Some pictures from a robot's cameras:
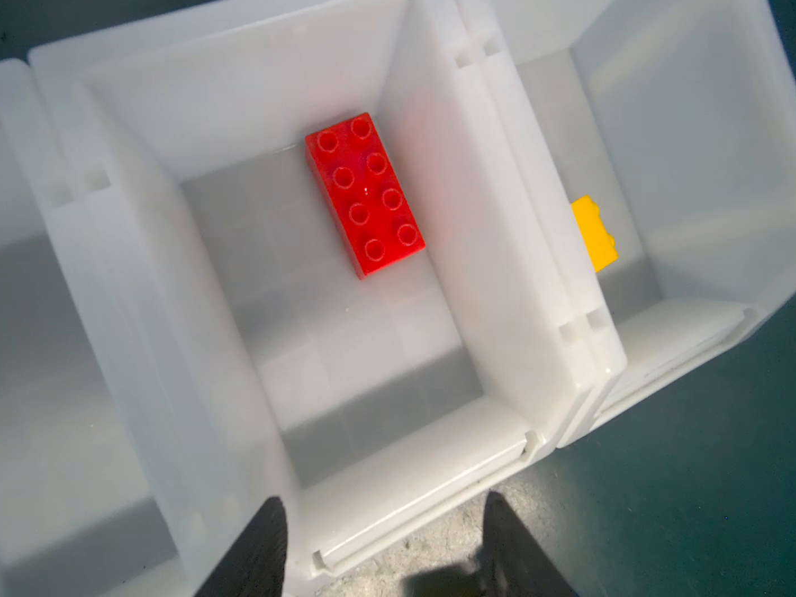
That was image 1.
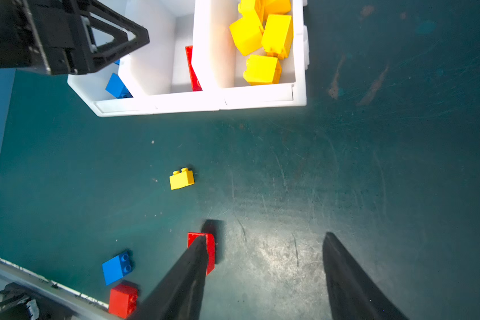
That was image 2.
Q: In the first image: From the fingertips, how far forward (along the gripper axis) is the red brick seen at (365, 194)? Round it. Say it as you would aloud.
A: ten centimetres
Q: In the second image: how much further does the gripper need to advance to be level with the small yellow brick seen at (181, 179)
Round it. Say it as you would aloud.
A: seventeen centimetres
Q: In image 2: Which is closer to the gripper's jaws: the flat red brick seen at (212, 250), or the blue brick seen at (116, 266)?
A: the flat red brick
